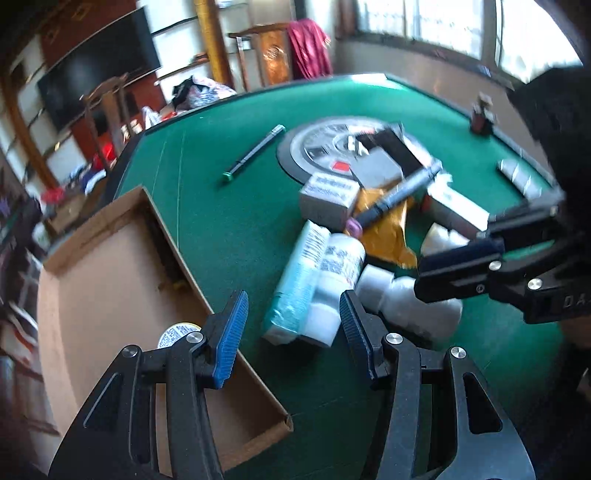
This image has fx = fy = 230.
Farther one, the point at (279, 101) or the point at (234, 168)? Format: JSON
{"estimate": "point at (279, 101)"}
Farther one, the point at (471, 206) or the point at (436, 373)? Format: JSON
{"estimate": "point at (471, 206)"}
Farther one, the point at (395, 340) or the point at (467, 187)? Format: JSON
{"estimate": "point at (467, 187)"}
need distance the point at (395, 340) to the point at (234, 168)
Use centimeters. Format: JSON
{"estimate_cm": 27.8}
I want to know how far the point at (98, 247) is from the camera. Use centimeters. Format: JSON
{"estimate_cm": 23.1}
What's the as-the-crow-flies distance from the point at (467, 187) to the point at (471, 206) in centimeters? Format: JSON
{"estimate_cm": 8.9}
